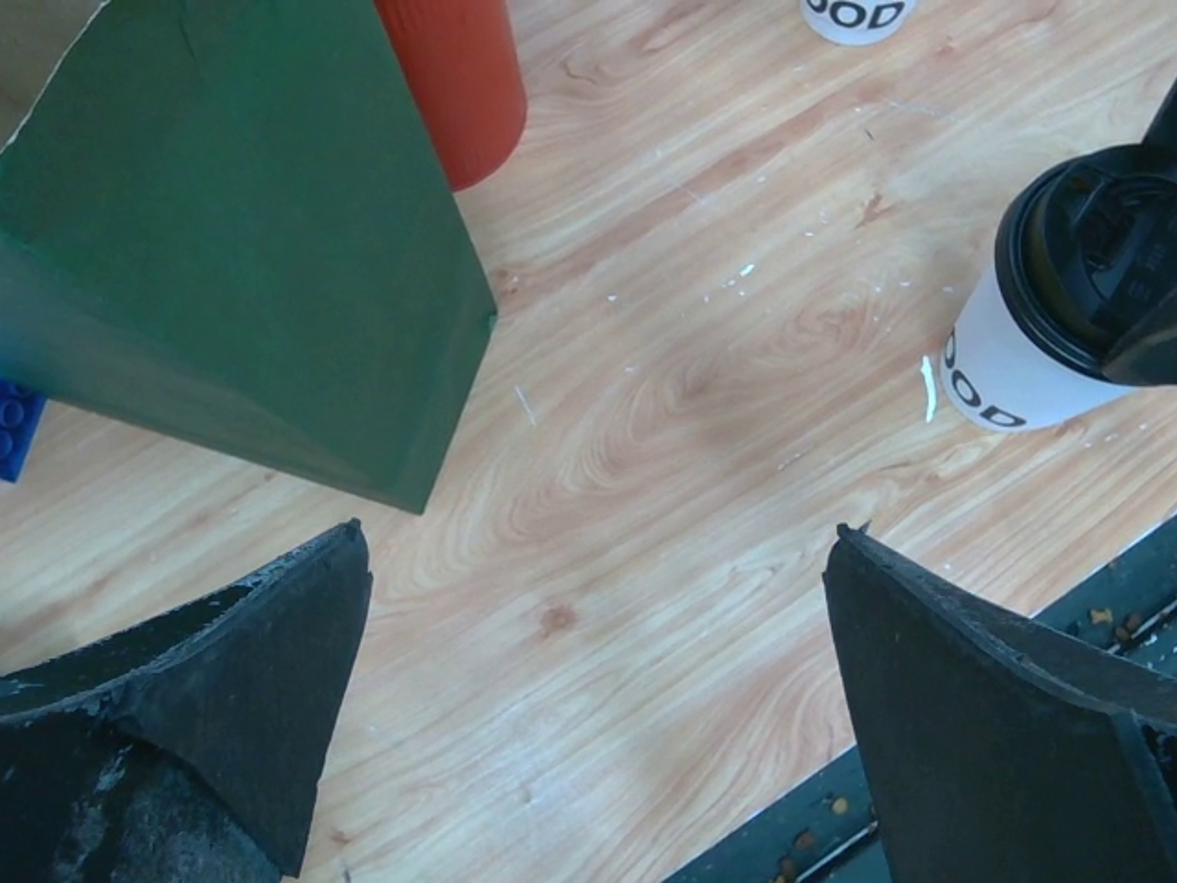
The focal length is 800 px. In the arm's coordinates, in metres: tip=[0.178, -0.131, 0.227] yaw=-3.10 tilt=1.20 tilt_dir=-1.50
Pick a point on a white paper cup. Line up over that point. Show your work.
White paper cup: at (1016, 390)
Where the gripper would land: (632, 636)
Error right in the image ≈ 0.160 m
Error up in the image ≈ 0.095 m
Image right, in the arm's axes = (cos(yaw), sin(yaw)) = (cos(-3.10), sin(-3.10)) = (-0.999, -0.042)
Image up, in the arm's axes = (-sin(yaw), cos(yaw)) = (0.042, -0.999)
Move = error right * image right + error up * image up = 0.160 * (-0.999, -0.042) + 0.095 * (0.042, -0.999) = (-0.156, -0.102) m
New position = tip + move = (0.178, -0.131) + (-0.156, -0.102) = (0.022, -0.233) m
Distance to move = sqrt((-0.156)^2 + (-0.102)^2) = 0.186 m
Lined up before the move (within 0.02 m)? 0.186 >= 0.02, so no
